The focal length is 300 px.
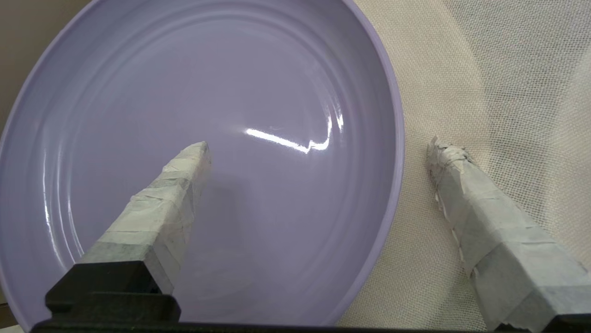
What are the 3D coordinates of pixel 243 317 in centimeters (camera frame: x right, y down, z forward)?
(-2.1, 5.9, 11.7)

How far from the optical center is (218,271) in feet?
0.43

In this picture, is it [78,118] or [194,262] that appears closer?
[194,262]

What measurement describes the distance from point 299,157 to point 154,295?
3.44 inches

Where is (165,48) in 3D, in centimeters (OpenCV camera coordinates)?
(-7.1, -6.5, 16.0)

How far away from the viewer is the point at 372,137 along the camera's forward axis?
0.399 ft

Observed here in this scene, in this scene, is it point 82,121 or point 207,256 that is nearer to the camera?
point 207,256

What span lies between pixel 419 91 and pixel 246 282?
10.9cm

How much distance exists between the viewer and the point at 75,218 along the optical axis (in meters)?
0.16

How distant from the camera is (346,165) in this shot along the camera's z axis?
131 millimetres

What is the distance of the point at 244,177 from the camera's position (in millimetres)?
137

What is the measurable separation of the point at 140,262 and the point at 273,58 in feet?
0.34

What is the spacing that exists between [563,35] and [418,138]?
0.06m

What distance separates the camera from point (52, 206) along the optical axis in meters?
0.16

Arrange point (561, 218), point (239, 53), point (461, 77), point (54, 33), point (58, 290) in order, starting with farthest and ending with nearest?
point (54, 33) → point (239, 53) → point (461, 77) → point (561, 218) → point (58, 290)

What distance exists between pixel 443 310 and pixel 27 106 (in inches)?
8.94

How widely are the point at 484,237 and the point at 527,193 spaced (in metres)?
0.04

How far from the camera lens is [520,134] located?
0.11 meters

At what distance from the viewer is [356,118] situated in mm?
129

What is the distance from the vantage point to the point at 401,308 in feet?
0.38

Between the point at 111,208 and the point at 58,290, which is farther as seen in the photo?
the point at 111,208

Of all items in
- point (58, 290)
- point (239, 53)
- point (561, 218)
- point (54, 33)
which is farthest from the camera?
point (54, 33)

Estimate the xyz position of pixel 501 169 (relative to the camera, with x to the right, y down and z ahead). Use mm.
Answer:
(77, 0, 111)
